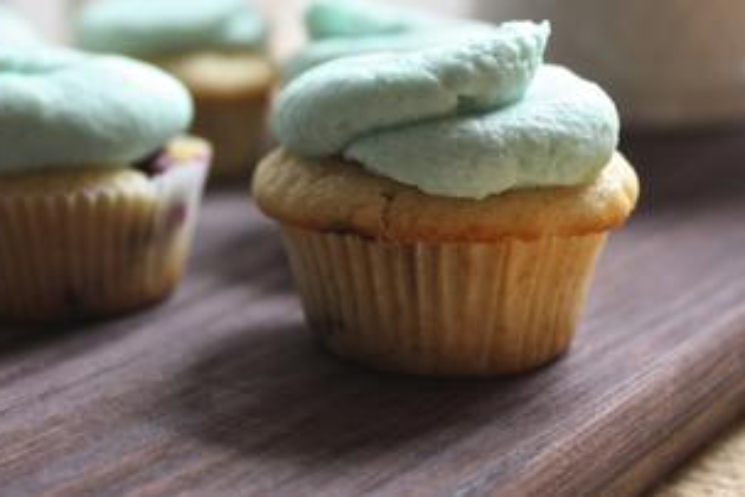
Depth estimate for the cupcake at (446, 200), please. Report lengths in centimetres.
36.4
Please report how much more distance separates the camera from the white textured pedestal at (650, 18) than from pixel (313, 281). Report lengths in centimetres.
19.8
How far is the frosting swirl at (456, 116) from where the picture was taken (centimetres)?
36.5
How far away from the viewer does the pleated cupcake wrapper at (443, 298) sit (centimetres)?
37.3
